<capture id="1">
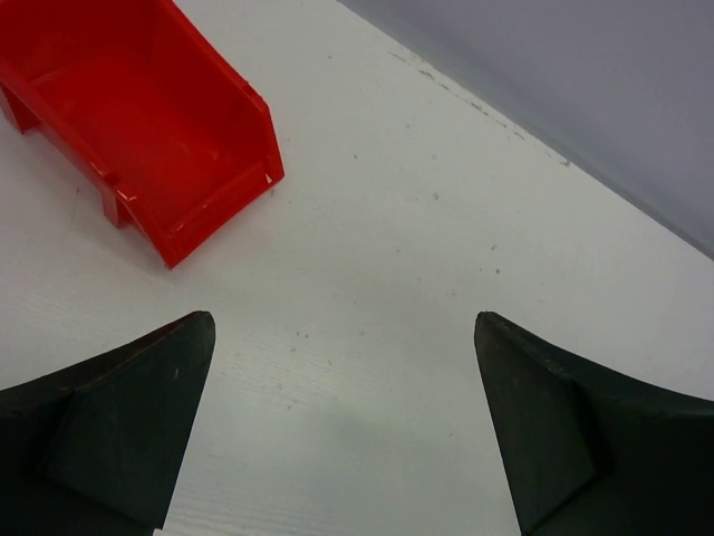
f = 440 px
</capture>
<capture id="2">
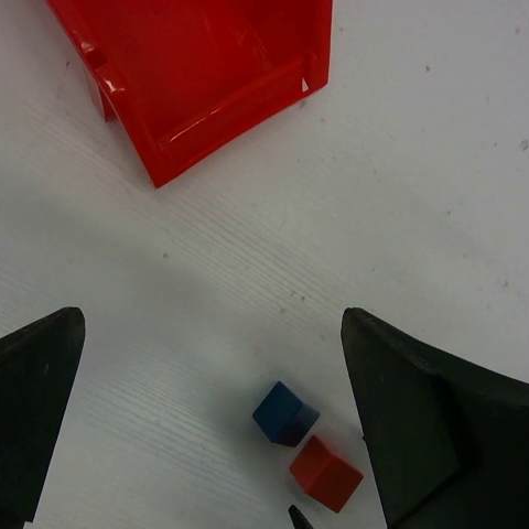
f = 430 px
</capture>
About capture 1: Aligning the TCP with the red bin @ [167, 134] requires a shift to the left.
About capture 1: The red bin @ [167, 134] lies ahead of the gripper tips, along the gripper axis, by 9.1 in.
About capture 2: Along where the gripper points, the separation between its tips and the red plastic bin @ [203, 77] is 7.0 in.
